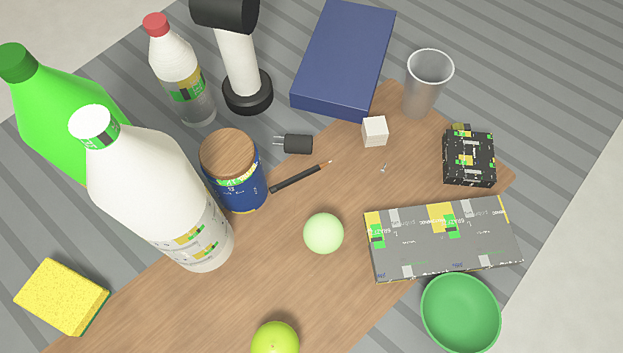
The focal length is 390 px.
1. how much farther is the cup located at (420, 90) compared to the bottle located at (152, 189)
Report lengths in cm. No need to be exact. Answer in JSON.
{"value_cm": 24}
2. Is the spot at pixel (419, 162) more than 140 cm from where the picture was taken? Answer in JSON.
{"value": false}
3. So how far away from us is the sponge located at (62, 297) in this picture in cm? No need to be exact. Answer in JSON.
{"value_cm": 50}
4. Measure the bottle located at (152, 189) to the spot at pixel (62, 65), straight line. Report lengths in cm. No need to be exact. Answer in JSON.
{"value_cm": 169}
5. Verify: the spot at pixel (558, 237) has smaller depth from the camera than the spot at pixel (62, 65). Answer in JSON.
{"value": true}
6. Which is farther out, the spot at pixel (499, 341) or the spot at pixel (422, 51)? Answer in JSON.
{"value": "spot at pixel (499, 341)"}
